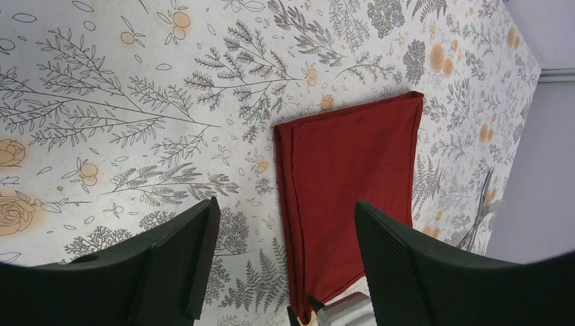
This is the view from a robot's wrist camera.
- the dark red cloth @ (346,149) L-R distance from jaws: right 2.7 in
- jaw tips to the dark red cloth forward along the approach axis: 6.2 in
